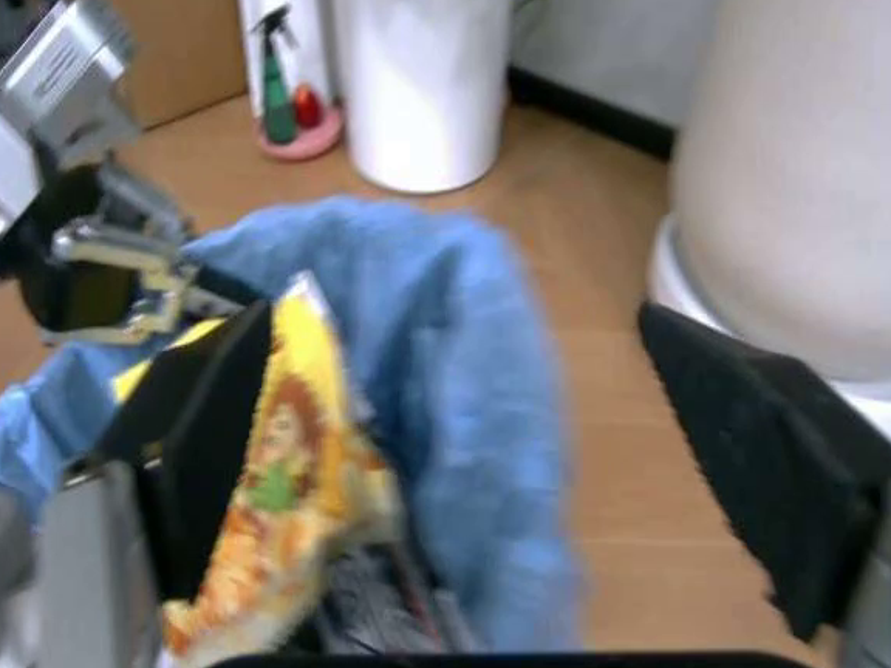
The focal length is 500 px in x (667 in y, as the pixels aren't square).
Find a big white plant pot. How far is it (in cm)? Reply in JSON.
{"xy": [421, 27], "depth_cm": 89.7}
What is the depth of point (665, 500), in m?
0.613
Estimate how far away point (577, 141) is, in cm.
120.3
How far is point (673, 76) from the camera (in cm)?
107.5
